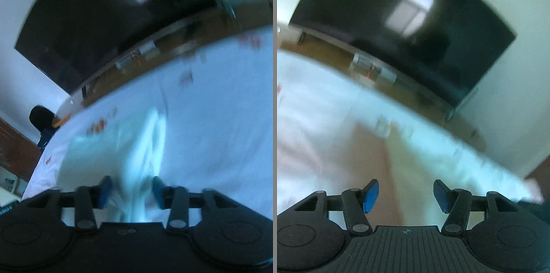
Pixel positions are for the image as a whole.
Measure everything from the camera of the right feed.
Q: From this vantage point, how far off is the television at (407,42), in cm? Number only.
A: 67.2
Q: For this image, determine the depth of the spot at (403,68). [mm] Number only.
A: 755
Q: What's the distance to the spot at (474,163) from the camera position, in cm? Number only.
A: 47.6
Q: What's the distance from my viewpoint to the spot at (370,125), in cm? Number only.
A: 26.1
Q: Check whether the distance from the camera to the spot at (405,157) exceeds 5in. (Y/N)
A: Y
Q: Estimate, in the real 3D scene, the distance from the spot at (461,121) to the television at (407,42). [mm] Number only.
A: 769
